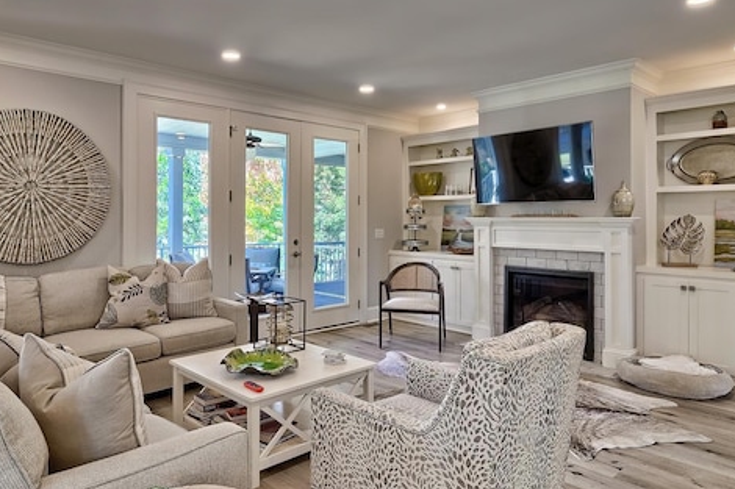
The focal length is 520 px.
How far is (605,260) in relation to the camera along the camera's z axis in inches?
179

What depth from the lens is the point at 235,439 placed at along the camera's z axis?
5.28ft

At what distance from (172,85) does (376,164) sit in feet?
8.71

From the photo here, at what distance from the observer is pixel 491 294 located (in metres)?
5.33

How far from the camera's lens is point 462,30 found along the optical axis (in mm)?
3634

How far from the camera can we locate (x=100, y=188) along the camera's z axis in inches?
161

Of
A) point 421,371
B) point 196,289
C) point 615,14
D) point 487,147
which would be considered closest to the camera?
point 421,371

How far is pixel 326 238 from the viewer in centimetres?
590

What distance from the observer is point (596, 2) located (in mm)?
3177

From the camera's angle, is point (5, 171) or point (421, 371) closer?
point (421, 371)

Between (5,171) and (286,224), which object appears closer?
(5,171)

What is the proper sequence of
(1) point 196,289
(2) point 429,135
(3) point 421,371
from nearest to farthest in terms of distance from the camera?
(3) point 421,371, (1) point 196,289, (2) point 429,135

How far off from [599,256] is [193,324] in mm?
3450

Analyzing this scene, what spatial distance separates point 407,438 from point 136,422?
882mm

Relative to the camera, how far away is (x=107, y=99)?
13.6ft

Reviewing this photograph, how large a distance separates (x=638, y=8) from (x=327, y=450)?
125 inches

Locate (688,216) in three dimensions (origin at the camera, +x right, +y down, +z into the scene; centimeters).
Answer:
(275, -25, 459)

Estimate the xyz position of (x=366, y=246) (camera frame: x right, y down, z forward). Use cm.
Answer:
(-2, 2, 630)

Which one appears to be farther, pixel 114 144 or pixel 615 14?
pixel 114 144

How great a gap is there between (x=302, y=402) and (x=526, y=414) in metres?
1.41

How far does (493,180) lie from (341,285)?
2091mm

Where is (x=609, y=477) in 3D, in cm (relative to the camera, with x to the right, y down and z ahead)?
(120, 116, 269)

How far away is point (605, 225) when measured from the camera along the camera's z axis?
4510mm
